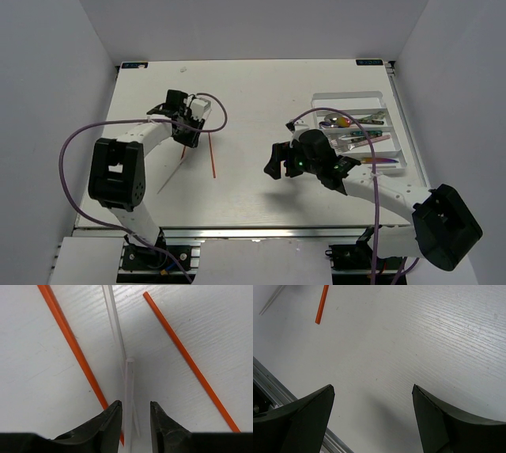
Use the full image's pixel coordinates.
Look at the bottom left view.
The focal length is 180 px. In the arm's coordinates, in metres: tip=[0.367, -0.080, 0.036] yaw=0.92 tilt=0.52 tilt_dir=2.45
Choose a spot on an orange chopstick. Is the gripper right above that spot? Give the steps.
Orange chopstick: pixel (74, 342)
Spot straight below the gripper: (136, 392)
Gap right in the image ~ -0.053 m
Gap up in the image ~ 0.048 m
Image right, in the arm's axes = (cos(yaw), sin(yaw)) = (cos(0.92), sin(0.92)) = (0.606, 0.796)
Image up, in the arm's axes = (-sin(yaw), cos(yaw)) = (-0.796, 0.606)
Move = gap right * image right + gap up * image up = -0.053 * (0.606, 0.796) + 0.048 * (-0.796, 0.606) = (-0.070, -0.013) m
Goal = tip + move = (0.367, -0.080) + (-0.070, -0.013) = (0.297, -0.093) m
Distance to move = sqrt((-0.070)**2 + (-0.013)**2) = 0.071 m
Lined up (within 0.02 m)? 0.071 >= 0.02, so no
